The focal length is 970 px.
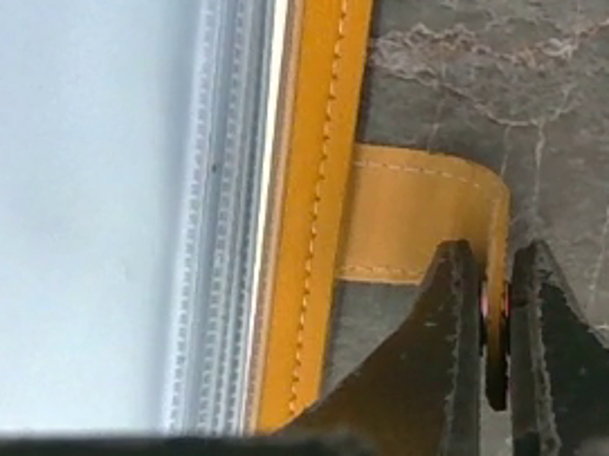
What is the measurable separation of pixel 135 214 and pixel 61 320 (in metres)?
0.02

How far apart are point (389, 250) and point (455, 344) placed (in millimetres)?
49

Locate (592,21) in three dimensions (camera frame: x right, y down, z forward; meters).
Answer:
(0.044, -0.032, 0.142)

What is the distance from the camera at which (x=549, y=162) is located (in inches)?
5.88

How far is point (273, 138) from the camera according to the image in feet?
0.46

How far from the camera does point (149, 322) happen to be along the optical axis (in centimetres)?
14.9

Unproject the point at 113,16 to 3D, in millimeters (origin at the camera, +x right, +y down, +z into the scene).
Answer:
(-24, -28, 134)

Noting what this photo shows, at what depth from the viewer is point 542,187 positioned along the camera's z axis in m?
0.15

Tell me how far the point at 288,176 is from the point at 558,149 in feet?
0.14

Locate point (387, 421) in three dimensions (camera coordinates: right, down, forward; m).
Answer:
(0.007, 0.016, 0.083)

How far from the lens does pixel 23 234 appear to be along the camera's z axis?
14.4 cm

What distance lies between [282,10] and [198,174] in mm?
26

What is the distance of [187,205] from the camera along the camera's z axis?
0.14 metres

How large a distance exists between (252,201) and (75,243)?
2.5 centimetres

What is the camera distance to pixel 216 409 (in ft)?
0.51

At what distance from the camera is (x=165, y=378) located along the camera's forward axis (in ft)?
0.50

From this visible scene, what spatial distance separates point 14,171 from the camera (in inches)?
5.54

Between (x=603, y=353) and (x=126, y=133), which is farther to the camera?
(x=126, y=133)
